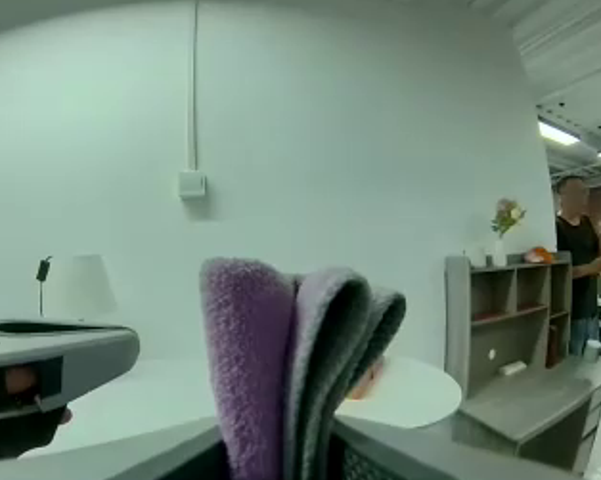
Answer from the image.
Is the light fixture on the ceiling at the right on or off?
Switched on
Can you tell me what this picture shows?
A gripper's-eye view of purple and grey fuzzy fabric held up in front of a plain pale wall, with a white lampshade on the left and, on the right, a grey desk with shelves, a vase of flowers and a person in a dark sleeveless top.
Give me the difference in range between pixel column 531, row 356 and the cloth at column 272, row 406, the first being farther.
Approximately 117.3 centimetres
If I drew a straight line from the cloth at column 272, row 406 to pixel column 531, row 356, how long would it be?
Approximately 179.3 centimetres
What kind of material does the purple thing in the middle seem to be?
It looks like a soft, fuzzy fabric, similar to towelling.
